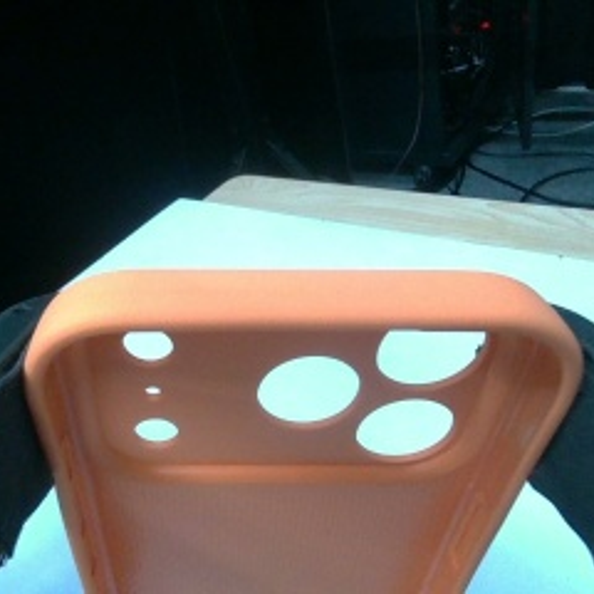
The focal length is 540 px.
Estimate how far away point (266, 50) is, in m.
1.425
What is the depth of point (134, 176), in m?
1.326
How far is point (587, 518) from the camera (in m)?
0.075
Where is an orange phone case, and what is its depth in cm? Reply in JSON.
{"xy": [233, 498], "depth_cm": 9.2}
